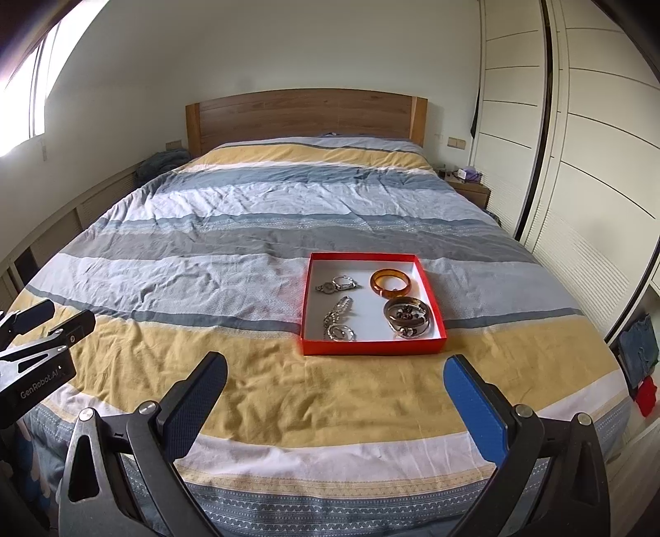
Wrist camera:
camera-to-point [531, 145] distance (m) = 1.05
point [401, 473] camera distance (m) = 0.21
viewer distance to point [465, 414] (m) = 0.08
